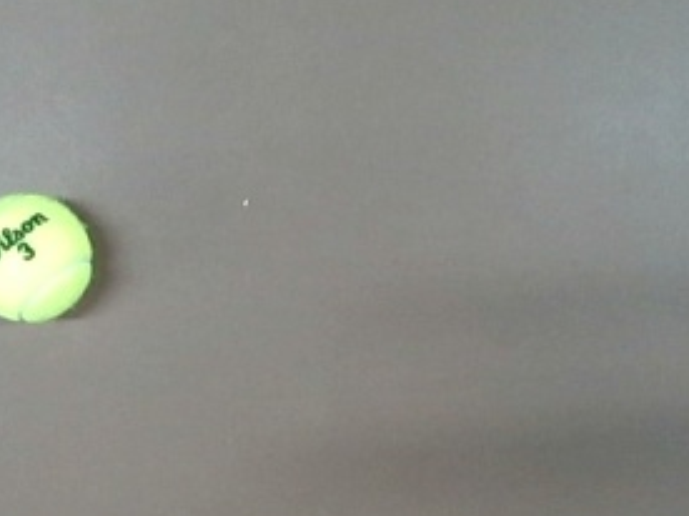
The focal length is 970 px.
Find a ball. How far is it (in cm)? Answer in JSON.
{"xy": [26, 249], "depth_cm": 49.4}
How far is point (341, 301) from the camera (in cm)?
56.1
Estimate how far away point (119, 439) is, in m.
0.57
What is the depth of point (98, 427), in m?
0.57
